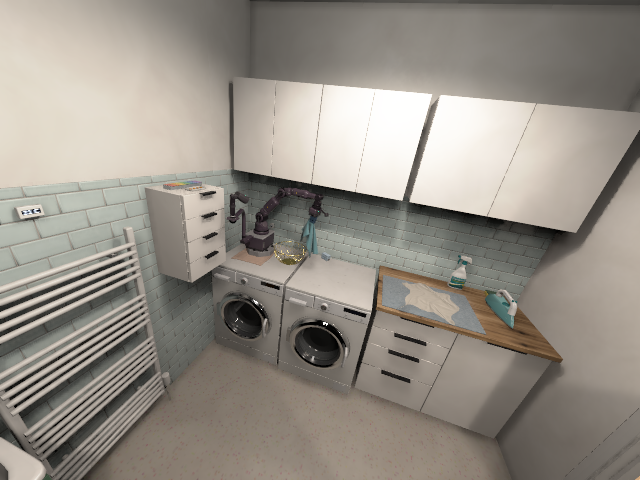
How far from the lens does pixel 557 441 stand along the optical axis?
1196 mm

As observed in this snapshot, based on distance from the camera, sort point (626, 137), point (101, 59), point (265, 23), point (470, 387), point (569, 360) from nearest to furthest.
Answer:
1. point (101, 59)
2. point (626, 137)
3. point (569, 360)
4. point (470, 387)
5. point (265, 23)

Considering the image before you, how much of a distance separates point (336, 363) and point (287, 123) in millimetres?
1687

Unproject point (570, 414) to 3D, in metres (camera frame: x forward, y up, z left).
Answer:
(1.163, -0.905, -1.300)

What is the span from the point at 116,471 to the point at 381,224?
219.9 cm

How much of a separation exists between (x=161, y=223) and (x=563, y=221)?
2189 mm

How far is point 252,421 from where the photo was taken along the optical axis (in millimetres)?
1512

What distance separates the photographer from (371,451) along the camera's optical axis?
1449mm

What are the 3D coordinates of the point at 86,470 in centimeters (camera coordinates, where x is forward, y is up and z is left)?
(108.1, -111.1, 112.5)

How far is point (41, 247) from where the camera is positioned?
2.720 feet

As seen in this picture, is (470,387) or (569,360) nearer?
(569,360)

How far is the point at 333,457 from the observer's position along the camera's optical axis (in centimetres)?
139.5

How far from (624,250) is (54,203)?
249.8cm

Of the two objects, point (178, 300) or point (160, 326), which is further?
point (178, 300)

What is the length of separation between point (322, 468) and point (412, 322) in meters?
1.02

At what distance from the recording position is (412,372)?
154.0 centimetres

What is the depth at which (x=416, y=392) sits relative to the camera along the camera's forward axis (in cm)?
158.9

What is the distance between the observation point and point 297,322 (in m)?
1.60

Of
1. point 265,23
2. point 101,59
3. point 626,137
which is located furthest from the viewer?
point 265,23

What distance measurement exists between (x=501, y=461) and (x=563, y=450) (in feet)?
1.71

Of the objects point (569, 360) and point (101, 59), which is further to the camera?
point (569, 360)

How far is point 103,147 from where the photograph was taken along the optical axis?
944 millimetres

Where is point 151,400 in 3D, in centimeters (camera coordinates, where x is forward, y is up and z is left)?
(138.7, -99.3, 104.2)
